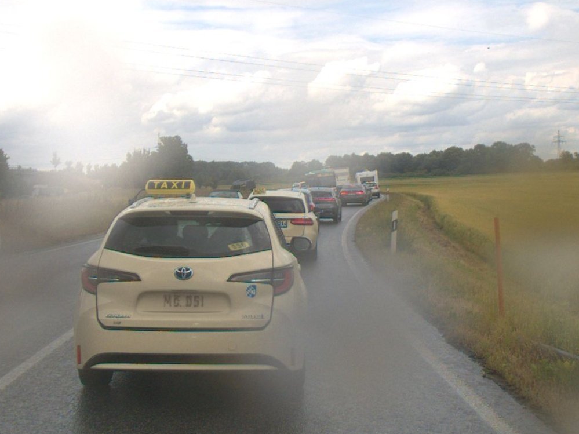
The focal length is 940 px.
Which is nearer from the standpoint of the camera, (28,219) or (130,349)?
(130,349)

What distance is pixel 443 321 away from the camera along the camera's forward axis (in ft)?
36.1

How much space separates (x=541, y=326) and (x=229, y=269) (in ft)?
16.4

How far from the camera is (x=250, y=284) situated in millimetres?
6353

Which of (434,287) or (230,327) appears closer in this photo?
(230,327)

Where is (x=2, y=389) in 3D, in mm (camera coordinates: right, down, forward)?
(-2203, 1262, 7157)

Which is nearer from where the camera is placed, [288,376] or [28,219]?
[288,376]

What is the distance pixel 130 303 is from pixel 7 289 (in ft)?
27.7

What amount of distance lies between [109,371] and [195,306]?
2.31 ft

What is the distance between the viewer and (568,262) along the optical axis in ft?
71.1

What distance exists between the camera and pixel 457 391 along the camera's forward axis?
7194 mm

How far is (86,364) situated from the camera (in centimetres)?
636

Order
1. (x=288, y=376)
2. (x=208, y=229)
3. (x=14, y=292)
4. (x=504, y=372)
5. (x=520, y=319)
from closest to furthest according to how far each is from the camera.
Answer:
(x=288, y=376) → (x=208, y=229) → (x=504, y=372) → (x=520, y=319) → (x=14, y=292)

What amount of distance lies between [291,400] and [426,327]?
428 cm

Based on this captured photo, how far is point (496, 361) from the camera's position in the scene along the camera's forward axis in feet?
27.0

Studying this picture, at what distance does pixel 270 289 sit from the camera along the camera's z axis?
20.8 feet

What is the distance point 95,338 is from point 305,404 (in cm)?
151

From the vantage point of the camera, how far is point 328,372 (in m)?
7.90

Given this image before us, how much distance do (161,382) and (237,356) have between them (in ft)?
3.26

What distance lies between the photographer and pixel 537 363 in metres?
7.86

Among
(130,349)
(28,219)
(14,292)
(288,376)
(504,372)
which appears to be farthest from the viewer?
(28,219)

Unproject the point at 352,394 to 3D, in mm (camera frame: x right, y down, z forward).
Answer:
(445, 1200, 6687)

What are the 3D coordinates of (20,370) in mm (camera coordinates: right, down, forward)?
(-2279, 1241, 7912)
